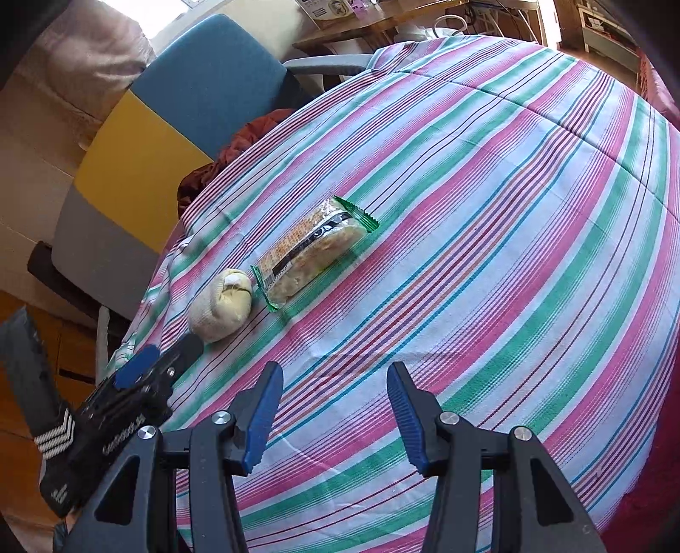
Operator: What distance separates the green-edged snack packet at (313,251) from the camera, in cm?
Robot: 19.6 cm
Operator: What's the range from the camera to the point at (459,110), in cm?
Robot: 19.9 cm
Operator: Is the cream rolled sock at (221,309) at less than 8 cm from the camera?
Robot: no
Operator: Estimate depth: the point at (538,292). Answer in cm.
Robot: 12.5 cm
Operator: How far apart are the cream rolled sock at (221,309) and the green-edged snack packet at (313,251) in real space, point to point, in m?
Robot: 0.092 m
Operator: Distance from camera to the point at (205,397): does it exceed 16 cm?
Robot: yes
